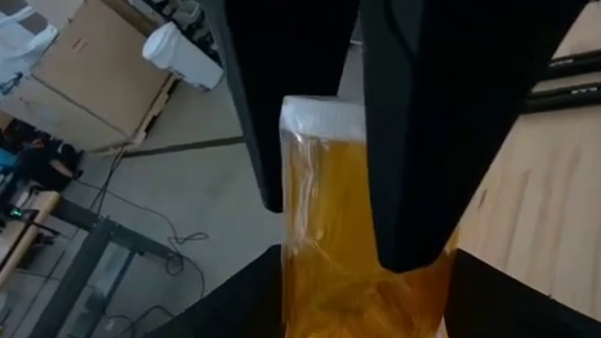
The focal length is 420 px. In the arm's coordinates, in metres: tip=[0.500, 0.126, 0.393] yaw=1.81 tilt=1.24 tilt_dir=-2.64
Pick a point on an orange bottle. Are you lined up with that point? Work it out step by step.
Orange bottle: pixel (329, 271)
Going straight down, the gripper lands at: (370, 269)
Offset right in the picture ≈ 0.003 m
Offset up in the picture ≈ -0.014 m
Picture right, in the arm's axes = (cos(yaw), sin(yaw)) = (cos(1.81), sin(1.81)) = (-0.237, 0.972)
Picture up, in the arm's axes = (-sin(yaw), cos(yaw)) = (-0.972, -0.237)
Move = offset right · picture right + offset up · picture up = 0.003 · (-0.237, 0.972) + (-0.014) · (-0.972, -0.237) = (0.013, 0.006) m
New position = tip + move = (0.500, 0.126) + (0.013, 0.006) = (0.513, 0.132) m
Length of the move = √(0.013² + 0.006²) = 0.014 m
Lined up (within 0.02 m)? 0.014 < 0.02, so yes
